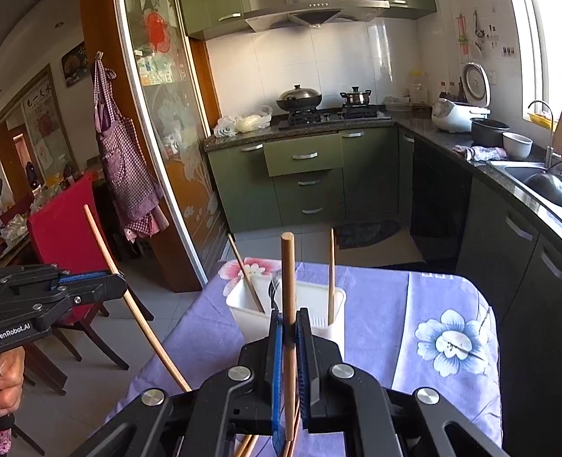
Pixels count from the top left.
does the surface at x=164, y=211 sit further than 0.7 meters away from the lens
yes
The surface at x=484, y=318 closer than 0.3 meters to the lens?
no
I need the actual distance from the surface at x=316, y=164 to the surface at x=348, y=314, not the on-screen one. Give it in metres.
About 1.323 meters apart.
Identify the one closer to the camera: the surface at x=428, y=371 or the surface at x=316, y=164.
I'd say the surface at x=428, y=371.
